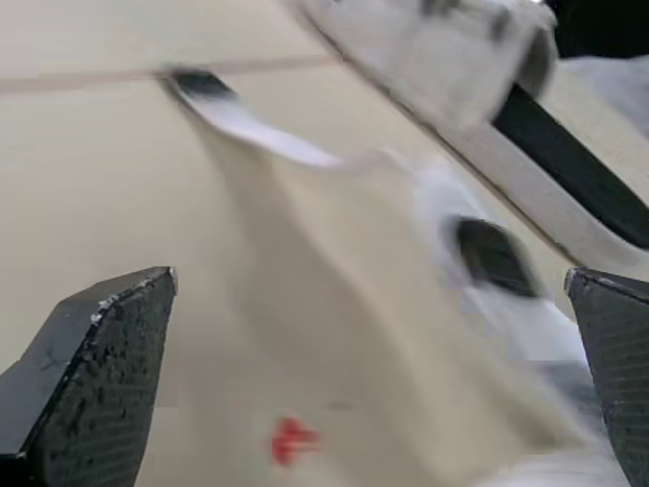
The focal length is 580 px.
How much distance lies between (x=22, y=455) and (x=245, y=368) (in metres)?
0.088

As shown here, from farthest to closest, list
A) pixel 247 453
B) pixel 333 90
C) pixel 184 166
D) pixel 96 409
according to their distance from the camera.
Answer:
pixel 333 90 → pixel 184 166 → pixel 247 453 → pixel 96 409

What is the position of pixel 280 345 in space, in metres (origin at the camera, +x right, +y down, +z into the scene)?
(-0.012, 0.027, 0.155)

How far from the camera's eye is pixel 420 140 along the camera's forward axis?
29.9 centimetres

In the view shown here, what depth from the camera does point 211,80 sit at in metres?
0.222

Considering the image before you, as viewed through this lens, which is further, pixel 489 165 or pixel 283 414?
pixel 489 165

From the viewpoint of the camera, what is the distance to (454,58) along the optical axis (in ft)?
0.961

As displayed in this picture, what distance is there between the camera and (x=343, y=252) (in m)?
0.196

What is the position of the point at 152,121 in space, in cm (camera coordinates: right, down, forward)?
(-5.7, -4.0, 19.2)

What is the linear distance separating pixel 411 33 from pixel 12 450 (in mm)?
285

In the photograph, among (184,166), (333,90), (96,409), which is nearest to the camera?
(96,409)

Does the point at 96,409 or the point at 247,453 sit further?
the point at 247,453

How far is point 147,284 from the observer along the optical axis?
91 millimetres

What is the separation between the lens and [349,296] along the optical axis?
18.3 cm

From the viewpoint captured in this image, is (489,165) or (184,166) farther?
(489,165)

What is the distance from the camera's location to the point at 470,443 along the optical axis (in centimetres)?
16.1

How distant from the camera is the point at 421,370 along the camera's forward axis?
17.4 cm

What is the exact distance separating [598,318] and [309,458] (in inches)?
2.84

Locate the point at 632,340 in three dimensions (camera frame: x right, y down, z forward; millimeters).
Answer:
(45, 14, 84)

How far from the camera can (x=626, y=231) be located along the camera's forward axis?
0.285 metres

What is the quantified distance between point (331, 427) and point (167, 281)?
65 mm

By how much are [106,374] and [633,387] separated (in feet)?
0.240
